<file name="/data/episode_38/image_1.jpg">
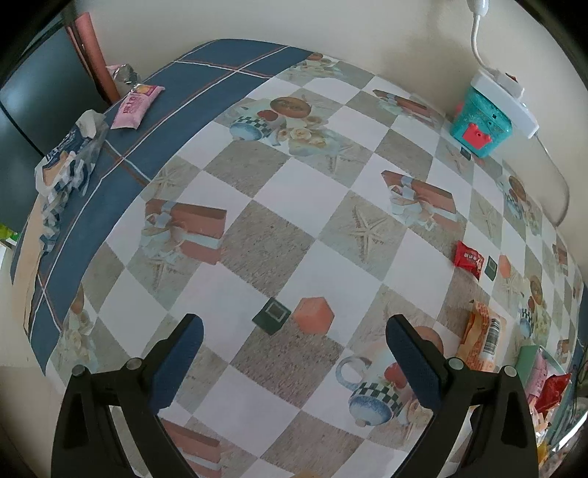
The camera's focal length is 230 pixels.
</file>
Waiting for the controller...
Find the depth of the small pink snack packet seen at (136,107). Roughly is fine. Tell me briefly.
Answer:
The depth is 8 inches.
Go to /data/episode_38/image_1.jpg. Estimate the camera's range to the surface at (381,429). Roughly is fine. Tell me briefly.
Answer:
Around 5 inches.
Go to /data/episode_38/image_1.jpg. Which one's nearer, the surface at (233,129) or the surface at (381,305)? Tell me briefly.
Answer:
The surface at (381,305).
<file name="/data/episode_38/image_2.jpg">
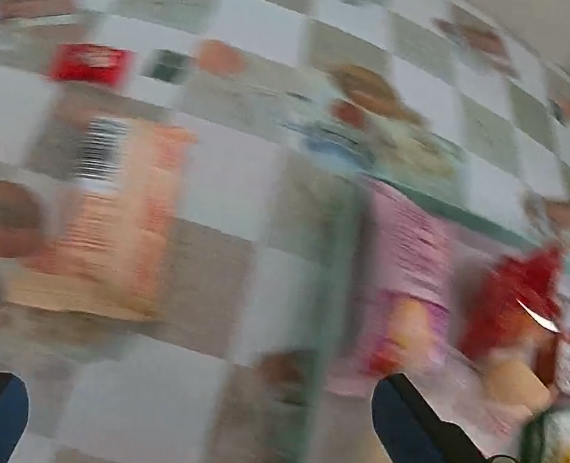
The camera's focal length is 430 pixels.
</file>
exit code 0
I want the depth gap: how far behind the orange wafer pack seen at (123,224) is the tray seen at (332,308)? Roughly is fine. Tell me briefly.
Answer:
Roughly 1 inch farther from the camera.
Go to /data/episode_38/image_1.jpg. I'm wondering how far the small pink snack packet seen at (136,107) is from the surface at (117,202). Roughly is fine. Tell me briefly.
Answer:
6 inches or so.
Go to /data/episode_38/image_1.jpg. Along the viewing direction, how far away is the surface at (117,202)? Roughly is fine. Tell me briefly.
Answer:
The camera is 7 inches from the surface at (117,202).
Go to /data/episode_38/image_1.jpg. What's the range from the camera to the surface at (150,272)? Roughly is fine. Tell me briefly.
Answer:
I'd estimate 7 inches.
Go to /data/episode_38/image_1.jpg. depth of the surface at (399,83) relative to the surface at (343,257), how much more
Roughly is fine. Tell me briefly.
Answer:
Roughly 3 inches farther from the camera.
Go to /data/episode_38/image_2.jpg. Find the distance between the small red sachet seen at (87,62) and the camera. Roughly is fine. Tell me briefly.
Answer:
Roughly 8 inches.
